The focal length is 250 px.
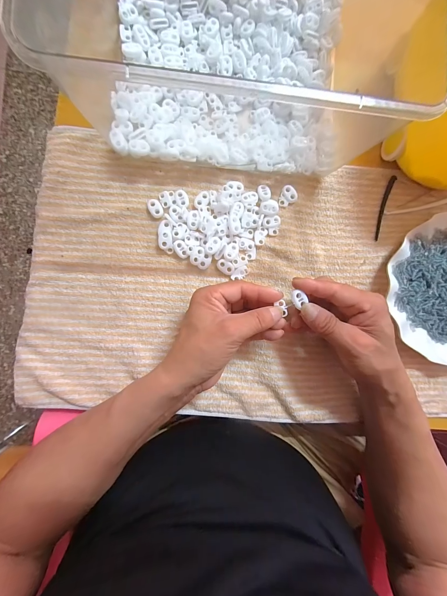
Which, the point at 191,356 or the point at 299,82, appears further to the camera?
the point at 299,82

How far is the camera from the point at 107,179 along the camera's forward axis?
295 millimetres

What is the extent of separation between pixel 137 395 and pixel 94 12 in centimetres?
42.2

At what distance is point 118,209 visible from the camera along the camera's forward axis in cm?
29.4

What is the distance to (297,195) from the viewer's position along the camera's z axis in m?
0.313

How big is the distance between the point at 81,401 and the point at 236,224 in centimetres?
27.2

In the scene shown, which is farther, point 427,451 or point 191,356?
point 427,451

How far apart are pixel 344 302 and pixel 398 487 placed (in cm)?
22.0

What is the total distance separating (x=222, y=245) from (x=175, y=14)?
278mm

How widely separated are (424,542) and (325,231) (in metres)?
0.354

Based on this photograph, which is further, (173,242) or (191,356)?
(173,242)

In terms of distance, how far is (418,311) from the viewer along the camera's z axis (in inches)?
12.45

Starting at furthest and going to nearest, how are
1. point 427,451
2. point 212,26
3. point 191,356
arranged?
point 212,26 → point 427,451 → point 191,356

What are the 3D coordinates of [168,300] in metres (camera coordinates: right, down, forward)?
(-0.066, 0.004, 0.301)

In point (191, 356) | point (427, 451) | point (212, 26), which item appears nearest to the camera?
point (191, 356)

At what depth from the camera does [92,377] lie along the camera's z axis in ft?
0.953

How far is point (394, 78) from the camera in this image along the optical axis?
31.9 cm

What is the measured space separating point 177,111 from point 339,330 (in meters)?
0.307

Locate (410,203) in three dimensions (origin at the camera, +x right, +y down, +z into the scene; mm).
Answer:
(246, -124, 331)

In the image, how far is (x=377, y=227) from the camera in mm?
326

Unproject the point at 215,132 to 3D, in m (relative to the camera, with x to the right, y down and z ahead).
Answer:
(-0.010, -0.198, 0.301)

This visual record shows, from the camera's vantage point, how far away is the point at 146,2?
11.27 inches

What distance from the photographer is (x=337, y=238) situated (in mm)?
321
